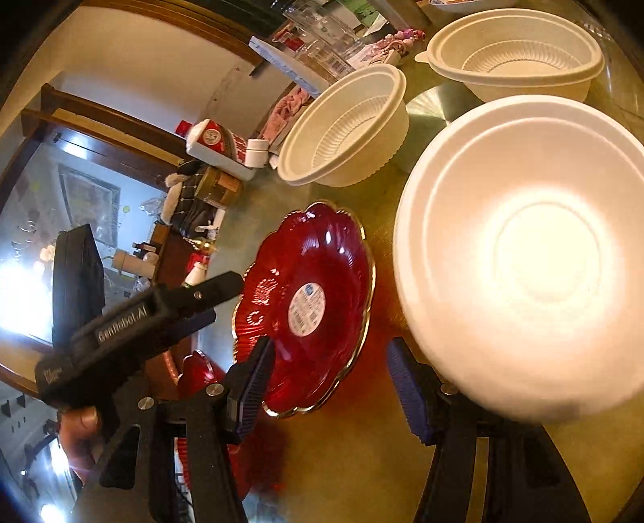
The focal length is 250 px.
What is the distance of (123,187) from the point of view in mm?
1111

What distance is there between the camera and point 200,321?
13.8 cm

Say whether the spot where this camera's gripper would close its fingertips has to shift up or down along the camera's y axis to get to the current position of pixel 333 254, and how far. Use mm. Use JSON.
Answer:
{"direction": "up", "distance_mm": 52}

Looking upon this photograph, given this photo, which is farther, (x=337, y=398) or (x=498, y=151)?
(x=337, y=398)

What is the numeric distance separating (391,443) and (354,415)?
3.9 cm

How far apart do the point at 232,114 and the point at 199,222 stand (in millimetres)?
1323

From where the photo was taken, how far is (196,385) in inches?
10.16

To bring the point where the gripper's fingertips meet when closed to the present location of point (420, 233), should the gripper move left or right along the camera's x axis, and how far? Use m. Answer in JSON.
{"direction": "right", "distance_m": 0.037}

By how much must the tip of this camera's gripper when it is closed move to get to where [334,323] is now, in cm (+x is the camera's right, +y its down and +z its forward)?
(0.3, -0.4, 3.9)

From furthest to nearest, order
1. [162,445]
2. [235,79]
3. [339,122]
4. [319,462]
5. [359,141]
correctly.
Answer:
[235,79] → [339,122] → [319,462] → [359,141] → [162,445]

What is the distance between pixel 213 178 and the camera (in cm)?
40.3

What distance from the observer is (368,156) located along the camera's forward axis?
16.1cm

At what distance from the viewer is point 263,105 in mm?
1337

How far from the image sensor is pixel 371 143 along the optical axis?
5.86 inches

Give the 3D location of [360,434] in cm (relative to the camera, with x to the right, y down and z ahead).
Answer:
(2.4, 11.9, 15.8)

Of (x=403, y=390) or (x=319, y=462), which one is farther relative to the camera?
(x=319, y=462)

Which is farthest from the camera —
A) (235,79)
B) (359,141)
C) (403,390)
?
(235,79)

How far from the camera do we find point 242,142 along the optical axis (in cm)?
38.8

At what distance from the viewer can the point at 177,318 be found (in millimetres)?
117

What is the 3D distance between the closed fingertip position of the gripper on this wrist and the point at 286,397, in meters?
0.063

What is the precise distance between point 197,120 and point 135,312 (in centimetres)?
193.2

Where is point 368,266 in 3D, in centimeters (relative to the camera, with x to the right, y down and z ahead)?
(2.1, -0.6, 12.9)

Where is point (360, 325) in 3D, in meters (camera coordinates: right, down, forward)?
(0.016, 0.025, 0.125)

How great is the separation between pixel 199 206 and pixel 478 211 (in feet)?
2.140

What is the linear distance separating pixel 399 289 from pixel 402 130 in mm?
137

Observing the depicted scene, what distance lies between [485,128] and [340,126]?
0.632ft

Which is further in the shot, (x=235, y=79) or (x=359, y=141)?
(x=235, y=79)
